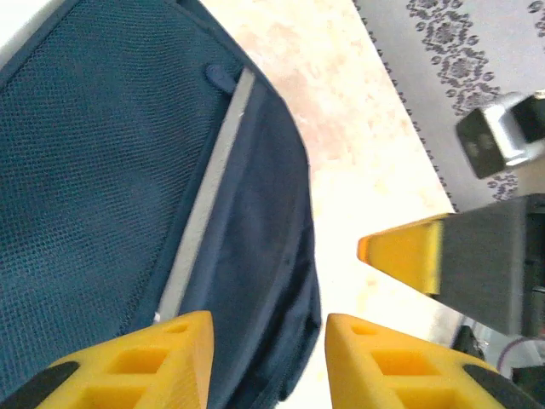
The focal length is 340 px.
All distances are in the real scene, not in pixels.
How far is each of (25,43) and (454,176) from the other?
0.65 m

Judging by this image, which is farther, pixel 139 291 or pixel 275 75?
pixel 275 75

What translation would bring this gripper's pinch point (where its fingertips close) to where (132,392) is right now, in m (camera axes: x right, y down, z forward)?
(-0.025, -0.001, -0.035)

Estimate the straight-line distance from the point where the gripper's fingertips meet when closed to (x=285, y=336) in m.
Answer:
0.14

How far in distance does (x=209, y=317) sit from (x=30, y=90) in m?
0.14

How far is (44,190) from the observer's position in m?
0.15

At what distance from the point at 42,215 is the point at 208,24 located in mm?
160

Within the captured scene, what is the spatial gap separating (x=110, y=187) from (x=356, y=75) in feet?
1.33

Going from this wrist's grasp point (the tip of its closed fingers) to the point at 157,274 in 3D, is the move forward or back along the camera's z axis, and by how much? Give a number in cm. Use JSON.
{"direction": "forward", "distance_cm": 7.2}

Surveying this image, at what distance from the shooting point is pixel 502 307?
13.8 centimetres

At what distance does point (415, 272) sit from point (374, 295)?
25.7cm

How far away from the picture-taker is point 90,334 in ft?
0.47

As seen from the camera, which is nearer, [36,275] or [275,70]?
[36,275]

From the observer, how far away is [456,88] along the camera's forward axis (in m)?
0.55

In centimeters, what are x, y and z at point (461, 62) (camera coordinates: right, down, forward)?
(30.7, -22.9, 52.4)

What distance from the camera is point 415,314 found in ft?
1.43

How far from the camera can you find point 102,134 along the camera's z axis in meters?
0.16

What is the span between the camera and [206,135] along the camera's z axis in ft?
0.66

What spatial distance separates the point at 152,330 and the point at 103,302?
8.4 cm

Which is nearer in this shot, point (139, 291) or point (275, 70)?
point (139, 291)

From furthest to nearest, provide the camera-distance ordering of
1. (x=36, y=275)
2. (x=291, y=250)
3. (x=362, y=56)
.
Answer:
1. (x=362, y=56)
2. (x=291, y=250)
3. (x=36, y=275)

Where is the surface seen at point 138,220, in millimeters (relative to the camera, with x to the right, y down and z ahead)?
(-63, 6, 164)

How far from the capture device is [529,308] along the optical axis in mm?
143

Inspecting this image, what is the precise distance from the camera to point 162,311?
0.16m

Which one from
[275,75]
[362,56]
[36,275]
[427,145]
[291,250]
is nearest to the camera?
[36,275]

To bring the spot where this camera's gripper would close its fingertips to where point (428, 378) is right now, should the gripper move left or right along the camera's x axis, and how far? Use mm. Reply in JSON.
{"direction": "right", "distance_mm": 28}

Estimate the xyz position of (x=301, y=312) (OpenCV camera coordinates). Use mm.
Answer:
(24, 73, 234)
